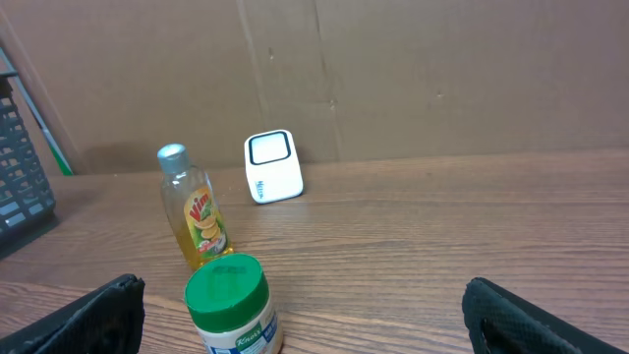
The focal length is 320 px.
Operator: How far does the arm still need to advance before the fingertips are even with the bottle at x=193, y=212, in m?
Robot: About 0.245 m.
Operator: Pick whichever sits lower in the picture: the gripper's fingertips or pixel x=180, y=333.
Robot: Pixel x=180, y=333.
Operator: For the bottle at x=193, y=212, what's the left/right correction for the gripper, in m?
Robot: Left 0.139 m.
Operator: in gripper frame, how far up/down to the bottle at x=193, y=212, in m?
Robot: Down 0.122 m.
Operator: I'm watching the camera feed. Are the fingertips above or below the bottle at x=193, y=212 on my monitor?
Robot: Below.
